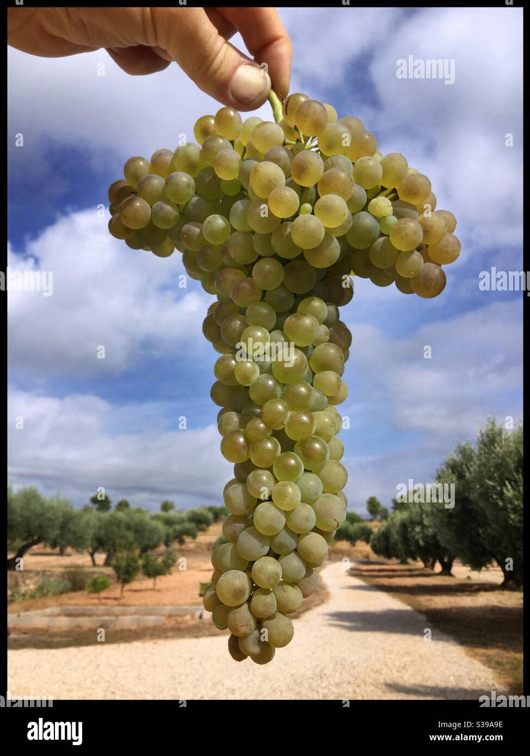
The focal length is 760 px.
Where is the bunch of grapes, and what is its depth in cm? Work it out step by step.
Pixel: (281, 320)
Edges: (267, 660), (290, 98)
Size in the image = √((290 - 267)² + (660 - 98)²) = 562 px
Real size ≈ 27.0 cm
Distance = focal length × real size / size in the image = 760 × 27.0 / 562 = 36.5 cm
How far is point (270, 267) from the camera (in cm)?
36.0
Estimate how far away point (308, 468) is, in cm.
36.1
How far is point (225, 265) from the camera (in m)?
0.39
